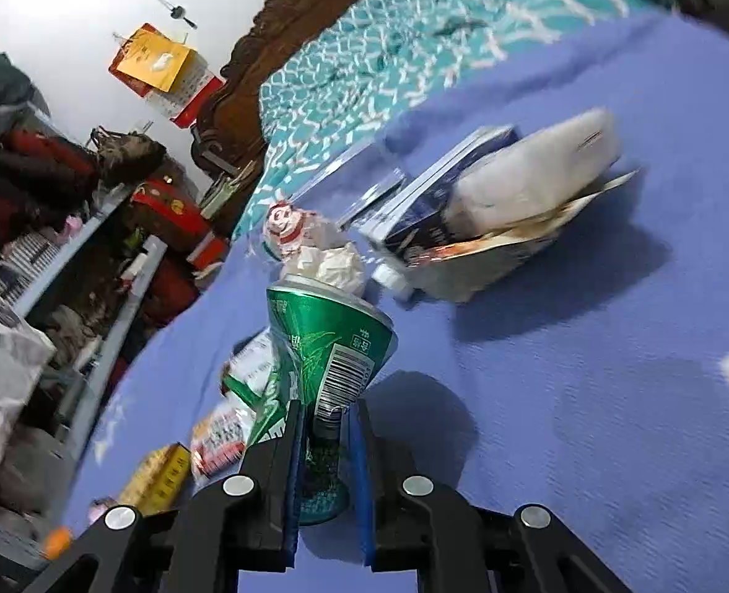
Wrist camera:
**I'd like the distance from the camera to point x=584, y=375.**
The estimated depth of point x=584, y=375 from the camera is 15.0 centimeters.

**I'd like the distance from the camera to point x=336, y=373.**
The estimated depth of point x=336, y=373 from the camera is 12.9 centimeters.

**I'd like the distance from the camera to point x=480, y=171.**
The estimated depth of point x=480, y=171 from the camera is 17.1 centimeters.

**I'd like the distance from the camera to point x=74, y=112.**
The estimated depth of point x=74, y=112 from the camera is 159.5 centimeters.

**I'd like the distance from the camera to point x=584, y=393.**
The estimated depth of point x=584, y=393 from the camera is 14.4 centimeters.

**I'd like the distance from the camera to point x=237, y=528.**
The estimated depth of point x=237, y=528 from the camera is 6.3 centimeters.

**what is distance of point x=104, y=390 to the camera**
From where the picture was taken, point x=104, y=390 is about 104.4 centimeters away.

